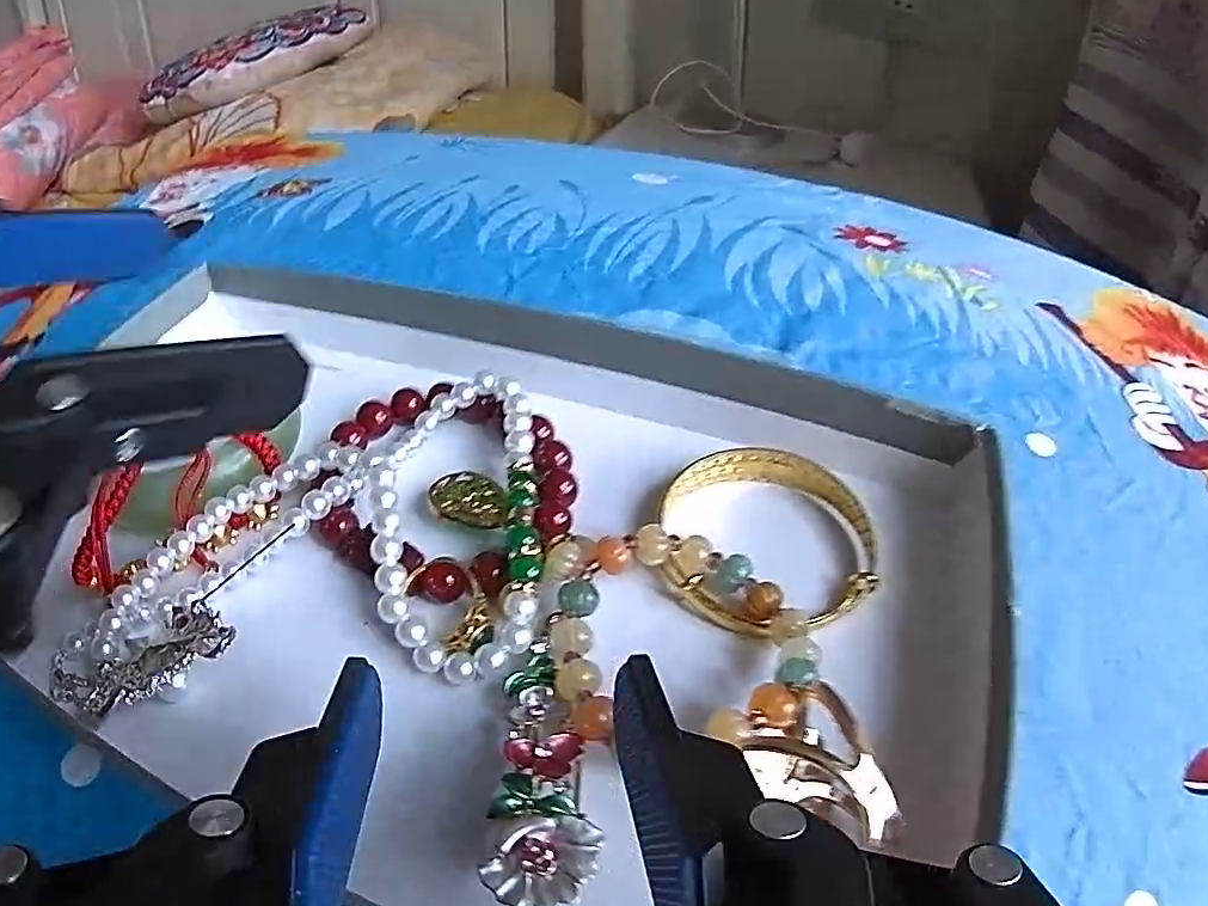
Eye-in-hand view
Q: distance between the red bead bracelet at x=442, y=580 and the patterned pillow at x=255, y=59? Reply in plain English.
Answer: It's about 95.2 centimetres.
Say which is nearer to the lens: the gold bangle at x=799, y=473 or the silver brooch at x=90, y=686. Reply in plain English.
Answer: The silver brooch sits closer.
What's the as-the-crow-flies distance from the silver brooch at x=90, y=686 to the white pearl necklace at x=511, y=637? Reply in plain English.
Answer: Around 11.1 centimetres.
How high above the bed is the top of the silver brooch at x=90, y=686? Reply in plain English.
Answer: Its top is 1.7 centimetres up.
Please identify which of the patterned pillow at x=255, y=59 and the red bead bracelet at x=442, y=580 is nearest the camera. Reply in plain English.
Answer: The red bead bracelet is nearer the lens.
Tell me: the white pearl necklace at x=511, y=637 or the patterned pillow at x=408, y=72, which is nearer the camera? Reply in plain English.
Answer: The white pearl necklace is nearer the lens.
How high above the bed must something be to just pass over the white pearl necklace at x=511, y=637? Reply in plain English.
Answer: Its top is 2.3 centimetres up.
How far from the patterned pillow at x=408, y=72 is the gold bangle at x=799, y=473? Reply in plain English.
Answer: Roughly 95.9 centimetres in a straight line.
